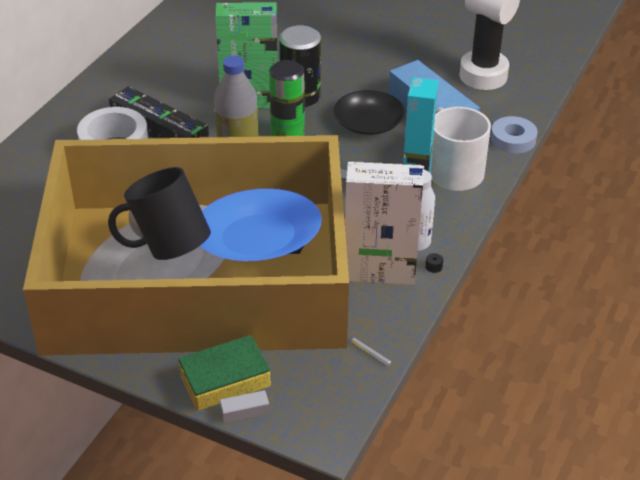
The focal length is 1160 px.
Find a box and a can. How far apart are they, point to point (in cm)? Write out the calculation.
Box: at (249, 41), depth ≈ 182.0 cm
Can: at (286, 98), depth ≈ 176.2 cm
Gap in the image plane ≈ 11.3 cm
Depth gap = 182.0 - 176.2 = 5.8 cm
Distance = √(gap in the image plane² + depth gap²) = √(11.3² + 5.8²) = 12.7 cm
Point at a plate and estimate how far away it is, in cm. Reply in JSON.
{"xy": [260, 224], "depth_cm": 157.6}
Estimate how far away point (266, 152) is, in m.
1.657
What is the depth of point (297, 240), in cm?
152.9
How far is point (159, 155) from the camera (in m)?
1.654
